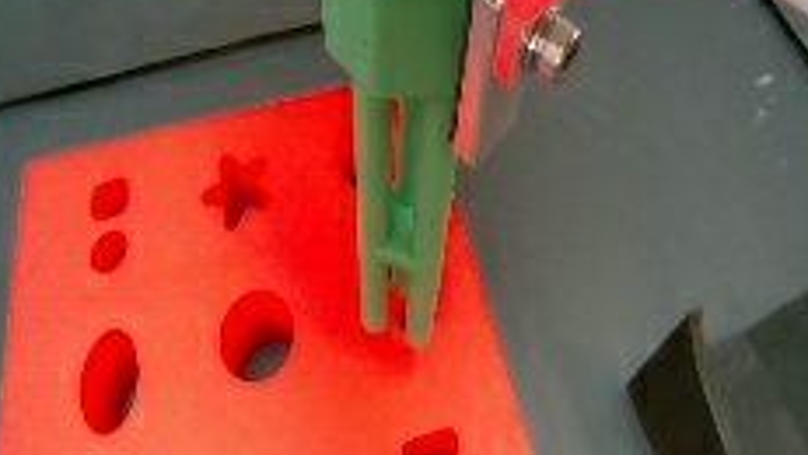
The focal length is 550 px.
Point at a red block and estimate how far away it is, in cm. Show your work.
Position in the image: (141, 439)
Opposite edges: (8, 356), (501, 356)
Span in the image = 501 - 8 = 493 px
Physical span ≈ 23.2 cm
Distance = focal length * physical span / span in the image = 550 * 23.2 / 493 = 25.9 cm
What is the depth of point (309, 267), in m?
0.278
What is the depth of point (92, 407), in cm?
25.7
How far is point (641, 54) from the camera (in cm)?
41.7
